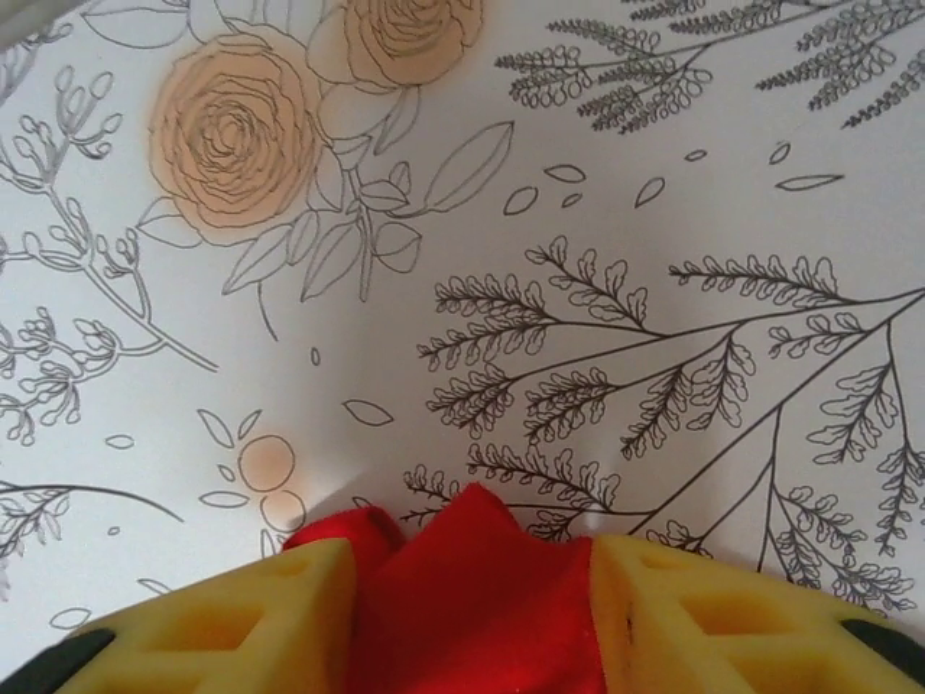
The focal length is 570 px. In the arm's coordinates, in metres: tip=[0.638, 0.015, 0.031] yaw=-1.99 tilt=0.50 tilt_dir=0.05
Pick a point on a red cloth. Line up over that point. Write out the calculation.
Red cloth: pixel (477, 607)
Spot straight below the gripper: (473, 561)
Gap right in the image ≈ 0.001 m
Gap up in the image ≈ -0.007 m
Image right, in the arm's axes = (cos(yaw), sin(yaw)) = (cos(-1.99), sin(-1.99)) = (-0.407, -0.913)
Image up, in the arm's axes = (-sin(yaw), cos(yaw)) = (0.913, -0.407)
Move = gap right × image right + gap up × image up = 0.001 × (-0.407, -0.913) + (-0.007) × (0.913, -0.407) = (-0.007, 0.002) m
New position = tip + move = (0.638, 0.015) + (-0.007, 0.002) = (0.631, 0.017) m
Length of the move = √((-0.007)² + 0.002²) = 0.007 m
Lined up before the move (within 0.02 m)? 0.007 < 0.02, so yes
